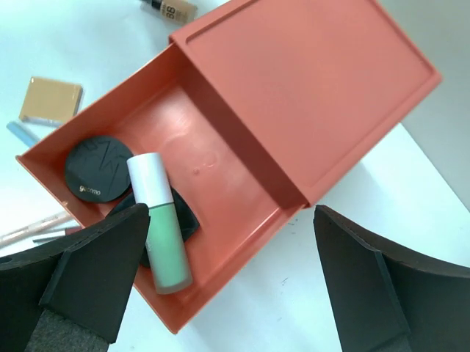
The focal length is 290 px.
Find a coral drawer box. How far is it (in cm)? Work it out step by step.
Position in the image: (266, 97)
Opposite edges: (167, 48), (308, 205)
Size in pixels = √((308 − 167)² + (205 − 48)²) = 211 px
Real size ≈ 18.2 cm
Distance from the camera = focal length × real size ÷ size in pixels = 290 × 18.2 ÷ 211 = 25.0 cm
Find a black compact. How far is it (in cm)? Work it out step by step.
Position in the image: (97, 172)
Opposite edges: (95, 201), (100, 135)
Size in pixels = √((100 − 95)² + (201 − 135)²) = 66 px
Real size ≈ 6.1 cm
Distance from the camera = focal length × real size ÷ size in pixels = 290 × 6.1 ÷ 66 = 26.8 cm
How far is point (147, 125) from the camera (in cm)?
29.1
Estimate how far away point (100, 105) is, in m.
0.24
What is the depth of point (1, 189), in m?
0.38
